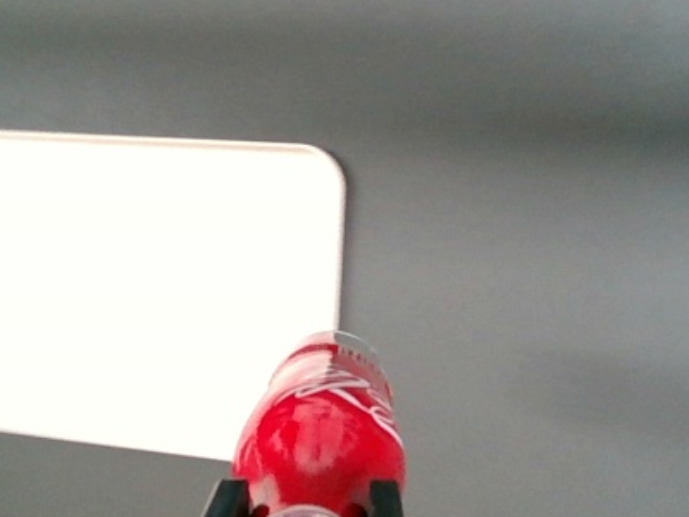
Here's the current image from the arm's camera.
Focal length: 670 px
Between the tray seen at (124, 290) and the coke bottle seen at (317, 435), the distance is 45 cm.
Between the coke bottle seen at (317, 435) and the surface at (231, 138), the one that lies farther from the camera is the surface at (231, 138).
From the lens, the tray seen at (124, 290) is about 56 cm away.
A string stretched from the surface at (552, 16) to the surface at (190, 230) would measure 32 cm.
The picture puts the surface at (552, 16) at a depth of 50 cm.
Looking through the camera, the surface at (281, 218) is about 54 cm away.
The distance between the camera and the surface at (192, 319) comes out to 55 cm.
